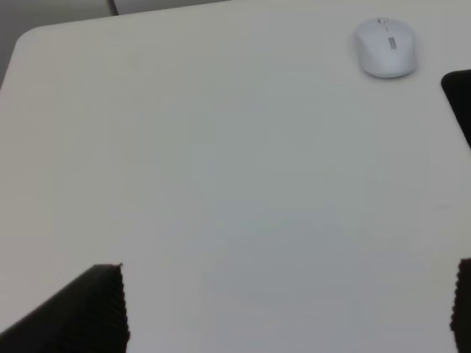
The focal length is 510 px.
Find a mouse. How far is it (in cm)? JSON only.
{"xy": [386, 48], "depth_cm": 55.7}
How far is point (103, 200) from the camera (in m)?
0.449
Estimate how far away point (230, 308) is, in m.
0.380
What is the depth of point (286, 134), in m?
0.489
